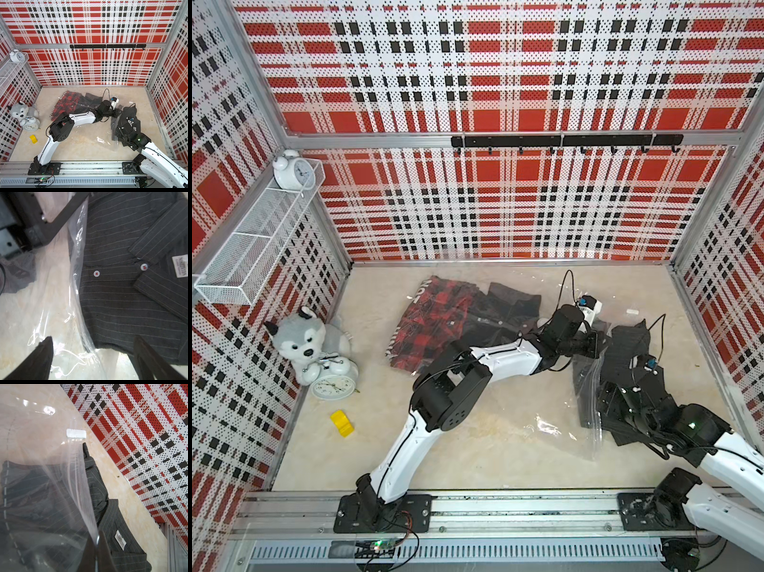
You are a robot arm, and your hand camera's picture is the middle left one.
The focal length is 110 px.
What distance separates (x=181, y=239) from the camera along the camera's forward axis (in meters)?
0.163

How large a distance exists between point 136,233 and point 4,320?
0.380 meters

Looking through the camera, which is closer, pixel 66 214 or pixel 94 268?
pixel 66 214

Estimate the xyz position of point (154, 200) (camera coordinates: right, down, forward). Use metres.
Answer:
(0.104, -0.136, 0.182)

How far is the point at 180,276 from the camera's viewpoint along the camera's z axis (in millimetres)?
160

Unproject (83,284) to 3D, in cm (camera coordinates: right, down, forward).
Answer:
(-2.0, -0.2, 21.2)

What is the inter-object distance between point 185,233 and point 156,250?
1.69 inches

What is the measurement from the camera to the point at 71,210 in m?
0.121

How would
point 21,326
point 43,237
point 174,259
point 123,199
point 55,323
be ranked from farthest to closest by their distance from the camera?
point 21,326 → point 55,323 → point 123,199 → point 174,259 → point 43,237

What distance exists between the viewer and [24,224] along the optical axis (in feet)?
0.313

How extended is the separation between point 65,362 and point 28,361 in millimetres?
182

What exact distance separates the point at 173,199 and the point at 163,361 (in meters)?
0.223

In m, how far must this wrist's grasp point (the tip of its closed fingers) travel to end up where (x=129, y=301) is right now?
0.105

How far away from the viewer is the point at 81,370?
0.207 metres

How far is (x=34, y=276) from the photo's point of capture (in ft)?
0.899

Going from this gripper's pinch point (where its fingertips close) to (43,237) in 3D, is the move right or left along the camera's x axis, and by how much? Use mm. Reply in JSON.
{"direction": "left", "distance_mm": 50}

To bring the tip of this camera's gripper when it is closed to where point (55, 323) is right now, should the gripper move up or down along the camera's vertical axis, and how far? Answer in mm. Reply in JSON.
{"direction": "down", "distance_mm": 29}

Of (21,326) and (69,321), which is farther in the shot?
(21,326)

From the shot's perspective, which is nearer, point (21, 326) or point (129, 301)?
point (129, 301)

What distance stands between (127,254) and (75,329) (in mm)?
174

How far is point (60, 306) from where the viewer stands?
239 mm

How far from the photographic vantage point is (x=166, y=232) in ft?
0.557

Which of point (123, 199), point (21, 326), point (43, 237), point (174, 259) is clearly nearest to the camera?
point (43, 237)

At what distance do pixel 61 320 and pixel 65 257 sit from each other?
138 millimetres

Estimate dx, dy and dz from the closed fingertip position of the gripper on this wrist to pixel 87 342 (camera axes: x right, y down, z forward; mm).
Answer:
(-11, 55, 114)

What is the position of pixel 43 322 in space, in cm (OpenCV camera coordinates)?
(-11.9, 8.1, 24.7)

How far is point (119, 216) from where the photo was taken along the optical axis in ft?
0.649
